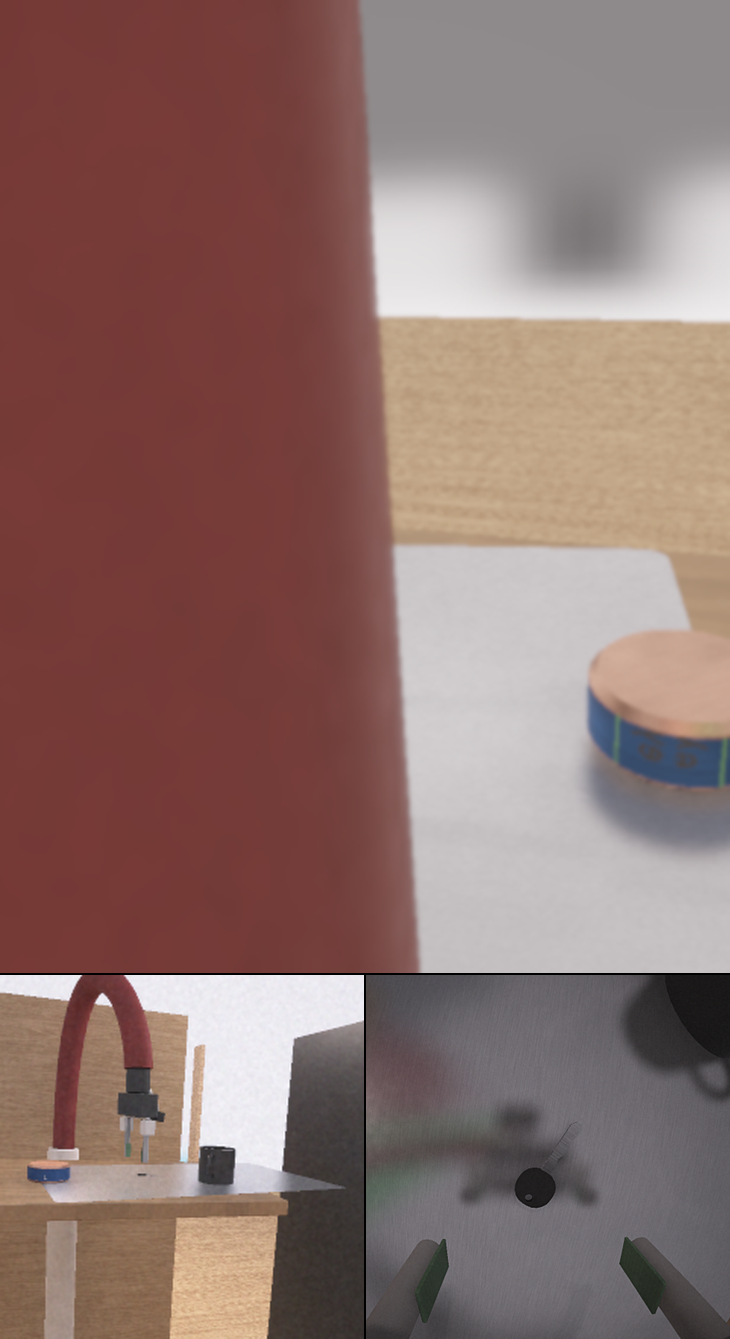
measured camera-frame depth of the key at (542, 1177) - 12.7 centimetres
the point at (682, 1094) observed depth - 13.3 centimetres
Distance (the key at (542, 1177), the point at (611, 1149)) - 4.0 centimetres
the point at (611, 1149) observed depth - 13.2 centimetres
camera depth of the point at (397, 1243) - 12.6 centimetres
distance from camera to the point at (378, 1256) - 12.6 centimetres
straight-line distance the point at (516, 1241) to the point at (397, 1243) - 7.3 centimetres
